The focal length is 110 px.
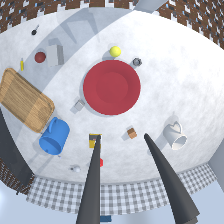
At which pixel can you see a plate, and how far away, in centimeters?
(111, 87), 35.9 centimeters

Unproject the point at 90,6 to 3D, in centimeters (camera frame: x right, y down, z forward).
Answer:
(-17.2, -98.7, 65.8)

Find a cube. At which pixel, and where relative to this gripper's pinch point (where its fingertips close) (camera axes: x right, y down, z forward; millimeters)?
(79, 105), offset (-124, -55, 212)

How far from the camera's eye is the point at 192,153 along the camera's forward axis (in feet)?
1.999

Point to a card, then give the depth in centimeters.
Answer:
[93,139], 45.6 centimeters

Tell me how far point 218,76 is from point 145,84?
0.470 metres

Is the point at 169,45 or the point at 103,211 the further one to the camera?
the point at 103,211

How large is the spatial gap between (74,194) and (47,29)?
2.982 feet

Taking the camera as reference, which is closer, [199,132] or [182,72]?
[182,72]

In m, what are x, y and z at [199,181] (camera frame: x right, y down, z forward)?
(0.797, 0.605, 0.609)

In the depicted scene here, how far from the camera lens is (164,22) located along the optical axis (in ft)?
0.871

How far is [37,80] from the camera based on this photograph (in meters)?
0.320

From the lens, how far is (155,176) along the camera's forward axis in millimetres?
669

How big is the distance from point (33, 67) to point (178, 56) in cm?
53.8

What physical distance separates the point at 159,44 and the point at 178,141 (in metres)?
0.420

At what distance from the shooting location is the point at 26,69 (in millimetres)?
295

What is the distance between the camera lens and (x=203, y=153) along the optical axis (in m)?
0.648

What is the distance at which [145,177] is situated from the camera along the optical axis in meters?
0.658

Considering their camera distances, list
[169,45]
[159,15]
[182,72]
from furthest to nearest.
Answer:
[159,15] → [182,72] → [169,45]

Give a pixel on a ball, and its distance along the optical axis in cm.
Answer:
(115, 51), 28.0 cm

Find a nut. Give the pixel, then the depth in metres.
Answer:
(139,61), 0.320 metres

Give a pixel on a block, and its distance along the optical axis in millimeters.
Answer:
[55, 55], 250 millimeters

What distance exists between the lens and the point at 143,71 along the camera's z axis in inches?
13.63
